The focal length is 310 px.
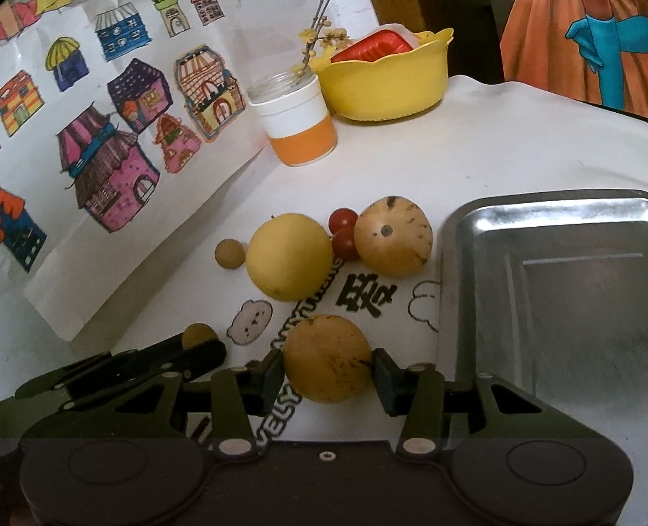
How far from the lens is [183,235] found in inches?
12.04

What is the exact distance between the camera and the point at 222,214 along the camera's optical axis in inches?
13.35

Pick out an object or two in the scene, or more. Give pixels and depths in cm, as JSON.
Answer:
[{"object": "yellow-orange fruit", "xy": [326, 358], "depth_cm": 12.5}, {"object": "empty metal tray", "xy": [576, 310], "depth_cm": 13.7}]

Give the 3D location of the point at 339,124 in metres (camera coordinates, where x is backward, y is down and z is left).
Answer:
(-0.420, -0.199, -0.022)

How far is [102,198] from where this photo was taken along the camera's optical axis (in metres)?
0.22

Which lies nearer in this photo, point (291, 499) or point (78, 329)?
point (291, 499)

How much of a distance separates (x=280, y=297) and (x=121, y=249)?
0.17 metres

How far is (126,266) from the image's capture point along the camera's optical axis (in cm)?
25.0

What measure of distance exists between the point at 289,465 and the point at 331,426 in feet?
0.37

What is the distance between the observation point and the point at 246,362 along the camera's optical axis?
197 mm

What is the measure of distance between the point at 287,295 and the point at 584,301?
0.615ft

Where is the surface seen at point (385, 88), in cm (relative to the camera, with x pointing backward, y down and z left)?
(-31.5, -20.1, -6.9)

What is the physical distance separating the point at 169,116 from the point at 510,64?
2.247ft

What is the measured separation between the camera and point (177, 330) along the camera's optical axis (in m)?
0.24

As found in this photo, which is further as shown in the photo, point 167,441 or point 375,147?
point 375,147

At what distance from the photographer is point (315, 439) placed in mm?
147

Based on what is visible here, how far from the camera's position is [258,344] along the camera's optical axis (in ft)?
0.67

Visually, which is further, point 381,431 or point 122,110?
point 122,110
